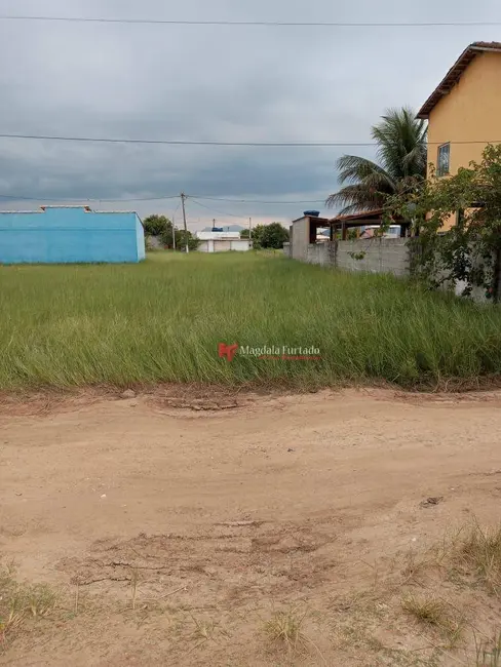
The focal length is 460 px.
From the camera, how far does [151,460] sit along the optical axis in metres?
3.55

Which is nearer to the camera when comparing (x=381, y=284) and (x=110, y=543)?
(x=110, y=543)

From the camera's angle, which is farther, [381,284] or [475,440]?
[381,284]

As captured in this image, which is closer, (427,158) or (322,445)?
(322,445)

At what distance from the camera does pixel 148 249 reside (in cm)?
5978

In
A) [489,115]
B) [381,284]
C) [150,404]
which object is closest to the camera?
[150,404]

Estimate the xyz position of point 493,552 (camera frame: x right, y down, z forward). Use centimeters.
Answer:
(125, 113, 236)

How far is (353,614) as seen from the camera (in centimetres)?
207

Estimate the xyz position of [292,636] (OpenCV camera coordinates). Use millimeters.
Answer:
(176, 1283, 1939)

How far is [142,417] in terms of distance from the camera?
4.34m

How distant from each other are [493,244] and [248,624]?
6673 mm

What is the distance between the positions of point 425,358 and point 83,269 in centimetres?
2155

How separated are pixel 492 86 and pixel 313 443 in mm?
14953

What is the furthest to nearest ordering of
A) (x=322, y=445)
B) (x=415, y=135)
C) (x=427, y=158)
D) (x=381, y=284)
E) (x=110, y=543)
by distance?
(x=415, y=135), (x=427, y=158), (x=381, y=284), (x=322, y=445), (x=110, y=543)

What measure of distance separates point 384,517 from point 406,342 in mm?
2946

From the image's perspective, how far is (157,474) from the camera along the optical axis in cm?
335

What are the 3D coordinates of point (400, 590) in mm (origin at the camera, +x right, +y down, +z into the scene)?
(720, 1231, 2195)

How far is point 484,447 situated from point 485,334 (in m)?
2.17

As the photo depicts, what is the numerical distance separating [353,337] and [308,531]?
313 centimetres

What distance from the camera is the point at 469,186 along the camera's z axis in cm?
655

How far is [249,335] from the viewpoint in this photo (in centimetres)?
567

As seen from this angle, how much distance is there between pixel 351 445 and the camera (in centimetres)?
375

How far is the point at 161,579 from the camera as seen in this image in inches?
91.7
